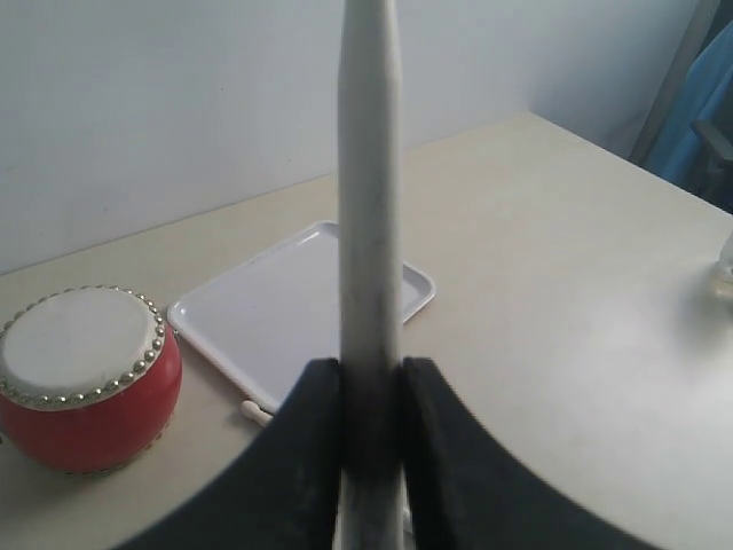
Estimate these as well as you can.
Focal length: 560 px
[request] Can you estimate how far pixel (683, 91) is from pixel (207, 36)? In inches, please.
[reply] Approx. 50.4 inches.
[request] How far is pixel (576, 83) from me, looking through this camera? In inches, please.
[reply] Approx. 45.2 inches.
[request] Let me know the depth of pixel (584, 97). In inches, please.
[reply] Approx. 47.4 inches.
[request] Is pixel (683, 91) farther from the camera than pixel (244, 394), or is it the other way around?
[reply] Pixel (683, 91).
[request] depth check: pixel (207, 36) vs pixel (375, 209), which is farther
[reply] Pixel (207, 36).
[request] Depth of pixel (450, 353) from the viewer? In inches, please.
[reply] Approx. 23.4 inches.
[request] how far apart pixel (375, 209) and pixel (244, 394)
In inches, please.
[reply] Approx. 18.2 inches.
[request] How far is it from pixel (450, 353) over to pixel (576, 83)? In inches, please.
[reply] Approx. 31.0 inches.
